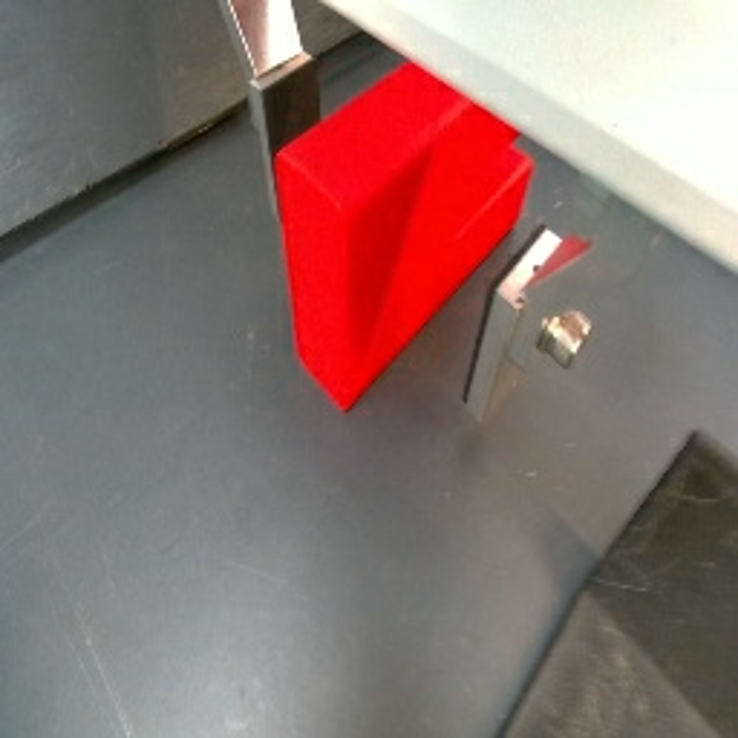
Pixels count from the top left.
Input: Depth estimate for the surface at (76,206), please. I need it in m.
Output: 0.191 m
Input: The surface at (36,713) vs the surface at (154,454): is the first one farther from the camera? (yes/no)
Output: No
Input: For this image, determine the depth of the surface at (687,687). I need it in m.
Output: 0.106 m
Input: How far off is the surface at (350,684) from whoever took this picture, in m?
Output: 0.113 m
